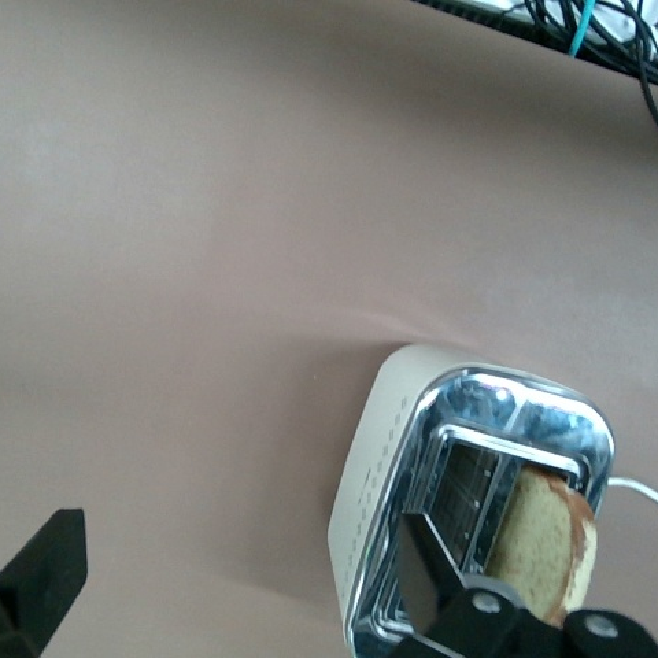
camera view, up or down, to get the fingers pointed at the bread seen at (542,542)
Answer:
down
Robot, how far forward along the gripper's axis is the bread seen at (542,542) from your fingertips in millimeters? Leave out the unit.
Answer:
180
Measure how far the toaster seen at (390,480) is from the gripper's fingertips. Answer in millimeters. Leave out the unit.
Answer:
237
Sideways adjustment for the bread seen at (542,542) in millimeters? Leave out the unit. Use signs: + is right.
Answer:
+189
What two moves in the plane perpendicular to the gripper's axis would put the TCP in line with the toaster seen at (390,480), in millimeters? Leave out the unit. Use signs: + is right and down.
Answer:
[+90, +71]
